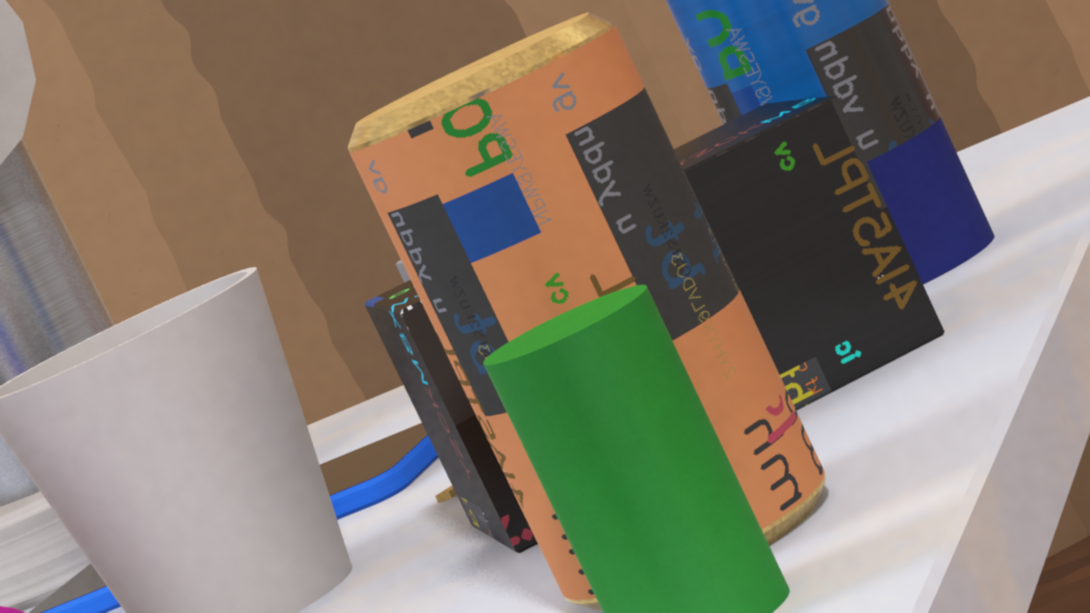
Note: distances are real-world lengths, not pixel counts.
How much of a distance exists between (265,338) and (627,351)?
0.267 meters

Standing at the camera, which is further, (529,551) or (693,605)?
(529,551)

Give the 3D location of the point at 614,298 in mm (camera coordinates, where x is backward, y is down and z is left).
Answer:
(-626, -2, -14)

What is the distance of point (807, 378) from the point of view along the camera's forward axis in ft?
2.635

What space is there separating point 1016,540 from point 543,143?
132 millimetres

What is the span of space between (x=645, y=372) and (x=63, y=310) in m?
0.537

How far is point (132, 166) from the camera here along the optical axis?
3349 millimetres

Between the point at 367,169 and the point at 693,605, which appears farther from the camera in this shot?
the point at 367,169

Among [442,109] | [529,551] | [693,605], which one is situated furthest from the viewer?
[529,551]

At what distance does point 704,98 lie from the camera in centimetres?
347.2

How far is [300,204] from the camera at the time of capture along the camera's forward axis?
338.7 cm

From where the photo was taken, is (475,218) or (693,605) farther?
(475,218)

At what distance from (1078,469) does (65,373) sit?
112.44 inches

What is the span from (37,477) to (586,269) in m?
0.254

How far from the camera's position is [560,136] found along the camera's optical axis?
655 millimetres

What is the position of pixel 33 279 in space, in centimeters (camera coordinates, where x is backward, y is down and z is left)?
(-110.3, -1.0, 18.5)

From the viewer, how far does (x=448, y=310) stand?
672 mm

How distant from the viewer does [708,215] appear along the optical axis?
79.6 cm

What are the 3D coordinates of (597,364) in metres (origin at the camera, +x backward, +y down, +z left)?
(-0.605, 0.011, -0.010)

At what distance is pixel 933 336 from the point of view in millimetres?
810

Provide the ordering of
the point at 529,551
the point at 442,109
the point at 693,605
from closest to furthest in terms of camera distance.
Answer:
the point at 693,605, the point at 442,109, the point at 529,551

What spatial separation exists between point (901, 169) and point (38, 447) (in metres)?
0.262

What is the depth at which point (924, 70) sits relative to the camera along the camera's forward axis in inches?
138.63
